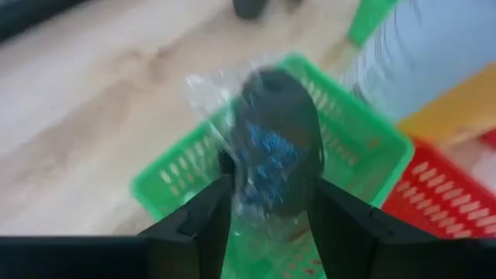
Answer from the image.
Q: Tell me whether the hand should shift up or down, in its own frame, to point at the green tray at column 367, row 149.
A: down
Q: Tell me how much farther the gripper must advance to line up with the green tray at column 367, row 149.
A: 0.093 m
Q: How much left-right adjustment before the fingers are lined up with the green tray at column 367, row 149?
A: right 0.085 m
